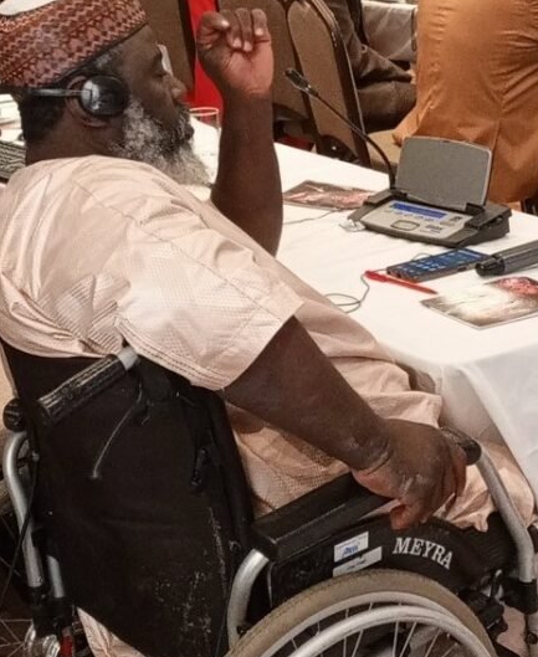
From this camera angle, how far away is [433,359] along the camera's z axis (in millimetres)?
2015

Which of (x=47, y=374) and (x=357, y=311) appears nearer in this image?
(x=47, y=374)

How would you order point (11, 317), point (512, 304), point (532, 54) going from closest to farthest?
point (11, 317) < point (512, 304) < point (532, 54)

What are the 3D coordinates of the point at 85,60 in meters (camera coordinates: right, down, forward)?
(-0.22, -0.32, 1.90)

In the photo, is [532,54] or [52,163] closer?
[52,163]

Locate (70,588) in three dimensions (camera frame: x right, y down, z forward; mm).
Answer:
(-242, 317, 1952)

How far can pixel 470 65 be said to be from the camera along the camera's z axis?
3.83 m

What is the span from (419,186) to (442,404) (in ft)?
2.04

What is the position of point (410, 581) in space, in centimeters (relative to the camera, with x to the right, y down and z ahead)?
(16, 28, 177)

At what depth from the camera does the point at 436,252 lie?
2.40 metres

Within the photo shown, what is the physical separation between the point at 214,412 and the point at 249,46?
2.54 feet

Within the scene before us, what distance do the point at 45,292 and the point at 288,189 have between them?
46.8 inches

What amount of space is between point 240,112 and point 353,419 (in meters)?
0.74

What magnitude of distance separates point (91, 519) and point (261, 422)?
8.7 inches

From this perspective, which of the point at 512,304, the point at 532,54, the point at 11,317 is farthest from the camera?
the point at 532,54

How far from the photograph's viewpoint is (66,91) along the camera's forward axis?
74.2 inches

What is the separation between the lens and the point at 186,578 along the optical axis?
1777mm

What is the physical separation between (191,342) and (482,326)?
597 mm

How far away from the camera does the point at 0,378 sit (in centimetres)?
266

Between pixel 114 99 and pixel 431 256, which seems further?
pixel 431 256

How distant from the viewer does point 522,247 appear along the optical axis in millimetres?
2331

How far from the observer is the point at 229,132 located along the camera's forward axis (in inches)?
91.9

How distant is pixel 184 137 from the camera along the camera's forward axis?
6.59 ft
